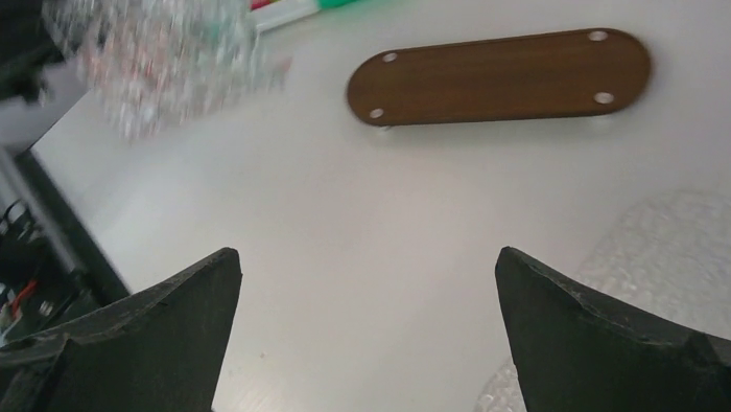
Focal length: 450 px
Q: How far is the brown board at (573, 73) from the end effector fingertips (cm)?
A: From the end effector fingertips to the brown board it is 37.0 cm.
